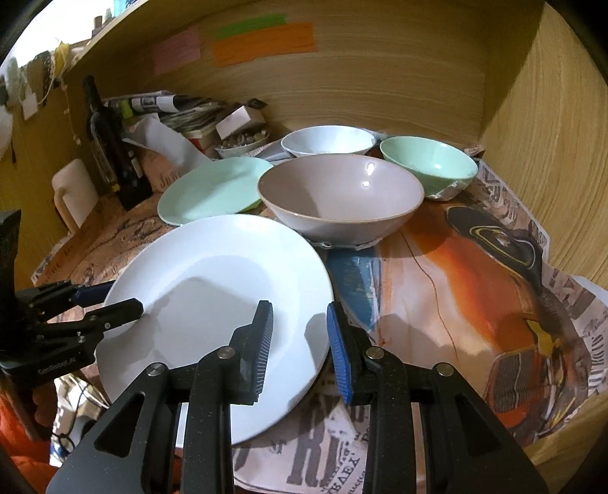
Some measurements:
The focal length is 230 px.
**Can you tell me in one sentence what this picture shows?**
Black gripper jaws reach towards plates and bowls set out on a surface covered with printed paper, with a dark bottle and a pile of clutter behind them and wooden panels around.

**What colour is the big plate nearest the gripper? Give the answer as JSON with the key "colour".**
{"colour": "white"}

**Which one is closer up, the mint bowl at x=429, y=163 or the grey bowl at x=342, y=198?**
the grey bowl

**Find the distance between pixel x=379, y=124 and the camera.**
36.6 centimetres

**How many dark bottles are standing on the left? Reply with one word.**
One

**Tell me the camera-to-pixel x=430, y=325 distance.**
14.3 centimetres

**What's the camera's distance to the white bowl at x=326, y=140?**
37.3 centimetres

